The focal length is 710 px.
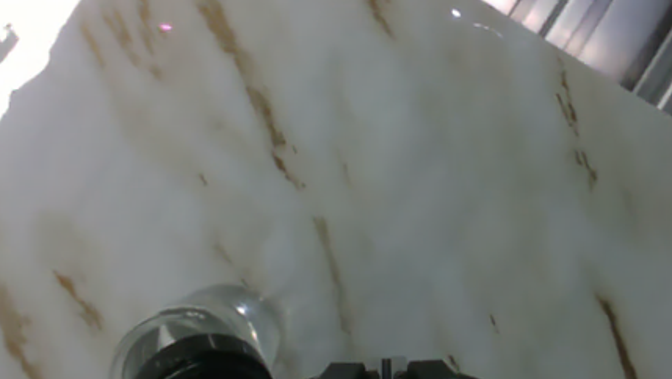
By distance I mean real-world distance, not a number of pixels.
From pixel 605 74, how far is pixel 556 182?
0.07m

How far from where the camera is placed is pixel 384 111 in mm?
430

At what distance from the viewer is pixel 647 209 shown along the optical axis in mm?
416

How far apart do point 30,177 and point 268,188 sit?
0.14 meters

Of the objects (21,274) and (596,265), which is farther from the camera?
(21,274)

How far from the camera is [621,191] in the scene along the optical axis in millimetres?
417

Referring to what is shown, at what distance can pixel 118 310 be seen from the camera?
1.448 ft

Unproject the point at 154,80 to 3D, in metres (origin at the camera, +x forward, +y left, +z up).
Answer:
(0.441, 0.110, 0.066)

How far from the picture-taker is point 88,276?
0.44 meters

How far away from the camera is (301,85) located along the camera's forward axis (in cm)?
43.5

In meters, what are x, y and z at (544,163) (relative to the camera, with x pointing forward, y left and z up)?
(0.421, -0.127, 0.016)

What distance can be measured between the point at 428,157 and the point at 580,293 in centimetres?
12.4

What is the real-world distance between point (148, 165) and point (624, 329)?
0.999 ft

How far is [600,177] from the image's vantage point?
0.42 m

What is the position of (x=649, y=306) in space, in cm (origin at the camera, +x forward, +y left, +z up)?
(41.5, -18.9, -7.1)

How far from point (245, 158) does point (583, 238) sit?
0.21 meters

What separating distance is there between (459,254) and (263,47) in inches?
6.84

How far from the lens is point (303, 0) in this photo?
43.5cm

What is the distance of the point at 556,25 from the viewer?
0.42m

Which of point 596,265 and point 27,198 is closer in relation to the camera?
point 596,265
